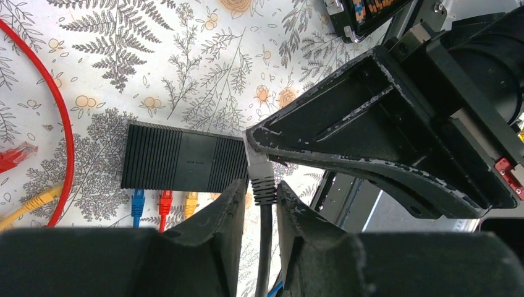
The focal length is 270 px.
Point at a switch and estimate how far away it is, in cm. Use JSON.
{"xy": [182, 163], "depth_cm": 28.2}
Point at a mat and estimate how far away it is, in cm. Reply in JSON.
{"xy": [186, 62], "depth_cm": 28.7}
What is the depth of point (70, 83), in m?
0.24
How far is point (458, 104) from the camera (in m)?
0.13
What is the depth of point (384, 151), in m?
0.14
